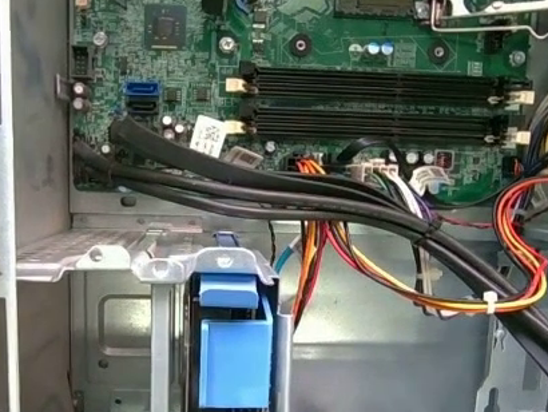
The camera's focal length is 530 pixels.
Estimate the distance between the camera and pixel column 464, row 15. Roughly is fine. Don't use digits.

two hundred ninety-one millimetres

Estimate the real-world distance between pixel column 456, row 146 and the disk at column 234, row 353. Roughly is fine. Don't use digits.

two hundred four millimetres

What's the camera depth reading for the disk at column 234, row 353? Roughly is fine. Don't use digits.

one hundred fifty-one millimetres

is pixel column 516, row 230 behind pixel column 32, row 343 depth-wise

yep

